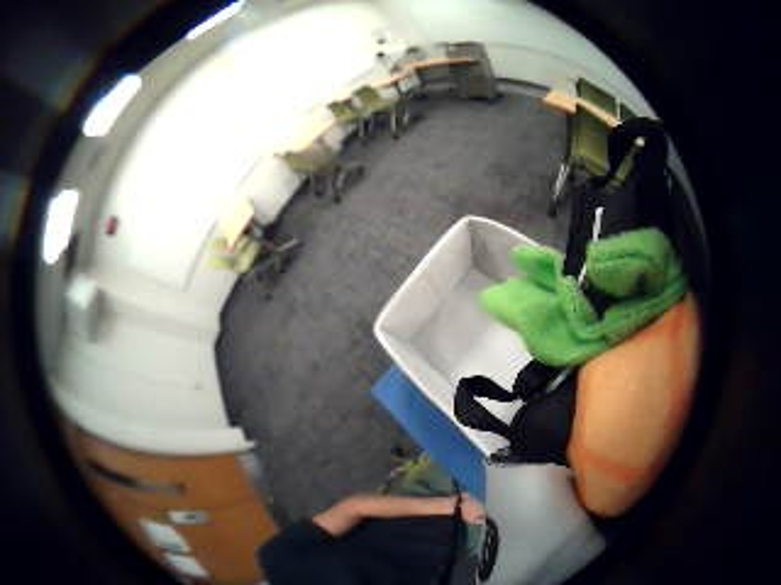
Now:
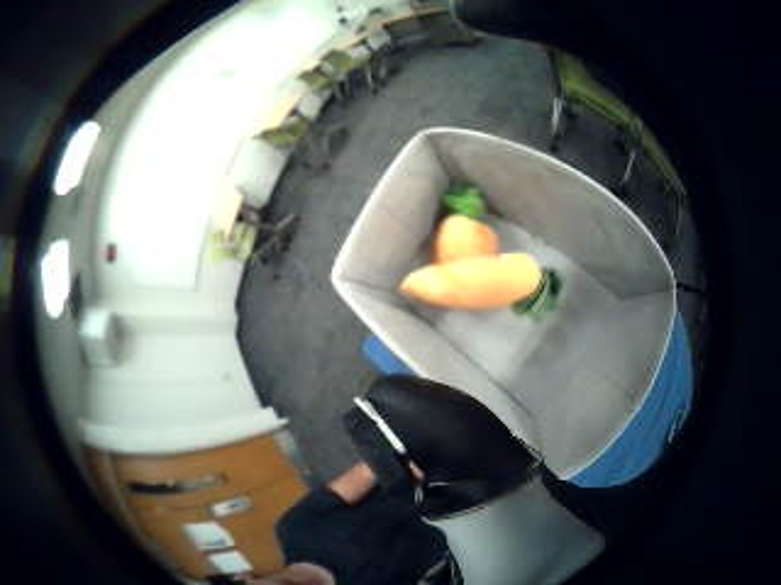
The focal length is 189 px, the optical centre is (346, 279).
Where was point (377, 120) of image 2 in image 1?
[392, 166]
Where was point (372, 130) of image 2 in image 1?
[386, 175]
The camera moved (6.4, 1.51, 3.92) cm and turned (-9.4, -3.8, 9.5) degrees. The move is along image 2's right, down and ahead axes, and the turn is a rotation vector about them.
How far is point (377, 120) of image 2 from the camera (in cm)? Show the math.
Same point in image 1: (392, 166)
Lens distortion: too large to triangulate
Depth by eye ≈ 135.9 cm
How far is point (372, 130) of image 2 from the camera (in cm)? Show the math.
Same point in image 1: (386, 175)
Lens distortion: too large to triangulate
Depth by eye ≈ 137.2 cm
